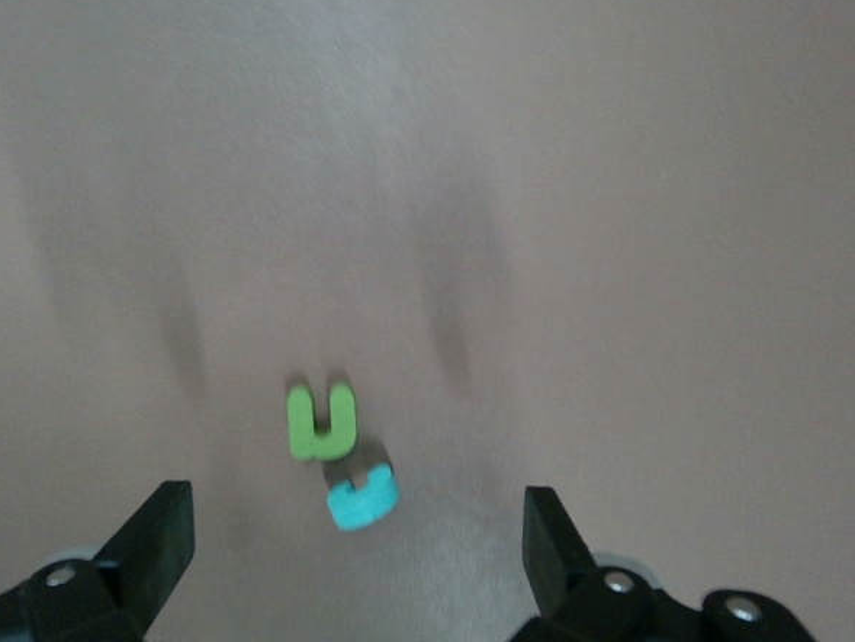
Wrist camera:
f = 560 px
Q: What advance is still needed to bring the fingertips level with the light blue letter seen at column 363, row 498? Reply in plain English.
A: In the pointing direction, the distance still to close between the jaws and the light blue letter seen at column 363, row 498 is 0.019 m.
